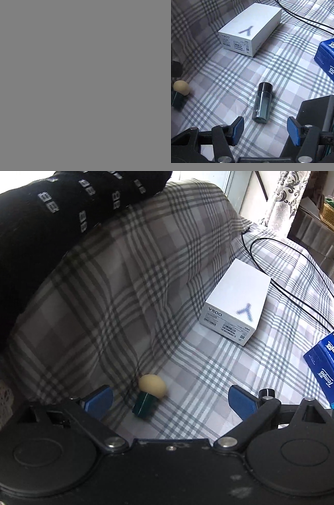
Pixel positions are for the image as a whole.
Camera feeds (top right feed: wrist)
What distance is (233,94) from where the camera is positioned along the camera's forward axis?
0.263 metres

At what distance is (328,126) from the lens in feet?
0.501

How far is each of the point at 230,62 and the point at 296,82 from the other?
0.502 feet

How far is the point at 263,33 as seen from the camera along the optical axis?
31.1 cm

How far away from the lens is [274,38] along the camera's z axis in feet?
1.150

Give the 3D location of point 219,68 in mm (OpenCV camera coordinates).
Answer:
(-75, -30, 305)

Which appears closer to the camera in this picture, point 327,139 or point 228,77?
point 327,139

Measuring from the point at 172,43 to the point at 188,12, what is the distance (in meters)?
0.078

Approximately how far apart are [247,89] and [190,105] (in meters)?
0.121

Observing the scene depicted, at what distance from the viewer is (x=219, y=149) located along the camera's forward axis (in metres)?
0.065

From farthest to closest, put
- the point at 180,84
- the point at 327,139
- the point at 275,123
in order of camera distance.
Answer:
the point at 180,84
the point at 275,123
the point at 327,139

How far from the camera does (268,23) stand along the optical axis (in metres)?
0.312

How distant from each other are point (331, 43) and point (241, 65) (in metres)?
0.204

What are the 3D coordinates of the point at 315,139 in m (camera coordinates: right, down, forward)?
(0.037, 0.035, 0.070)

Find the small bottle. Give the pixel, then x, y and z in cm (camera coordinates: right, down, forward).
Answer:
(262, 102), at (1.7, 3.4, 22.6)

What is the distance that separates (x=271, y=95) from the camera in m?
0.255

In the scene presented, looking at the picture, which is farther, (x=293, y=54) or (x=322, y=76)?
(x=293, y=54)

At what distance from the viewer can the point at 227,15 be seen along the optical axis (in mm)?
348
